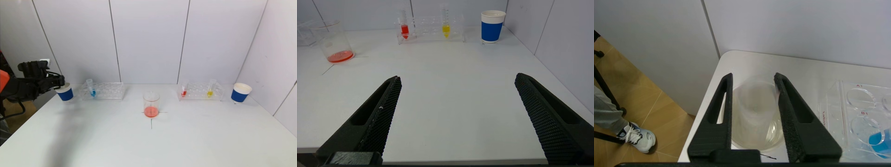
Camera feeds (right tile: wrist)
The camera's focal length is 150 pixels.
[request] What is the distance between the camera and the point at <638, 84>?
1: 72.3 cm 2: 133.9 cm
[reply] 2
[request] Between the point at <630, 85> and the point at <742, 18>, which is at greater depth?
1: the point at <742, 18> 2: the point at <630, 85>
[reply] 2
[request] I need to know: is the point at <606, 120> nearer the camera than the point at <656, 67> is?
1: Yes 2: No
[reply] 2
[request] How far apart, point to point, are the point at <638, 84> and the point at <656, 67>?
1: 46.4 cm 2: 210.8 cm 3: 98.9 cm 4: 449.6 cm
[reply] 3
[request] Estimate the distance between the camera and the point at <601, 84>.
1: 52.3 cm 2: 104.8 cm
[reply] 2
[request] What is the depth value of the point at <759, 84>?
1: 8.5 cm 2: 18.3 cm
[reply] 2
